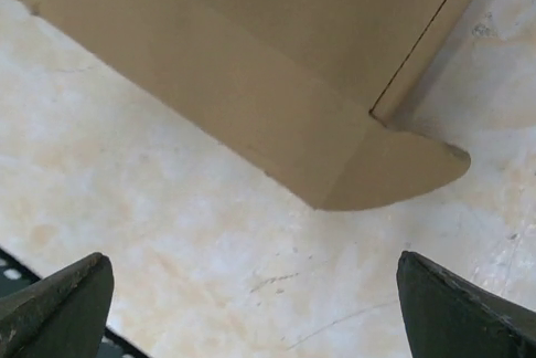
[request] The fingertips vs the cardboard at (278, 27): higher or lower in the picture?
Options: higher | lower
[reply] lower
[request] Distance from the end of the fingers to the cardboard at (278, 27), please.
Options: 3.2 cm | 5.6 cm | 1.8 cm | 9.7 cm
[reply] 9.7 cm
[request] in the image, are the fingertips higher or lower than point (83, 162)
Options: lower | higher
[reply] lower
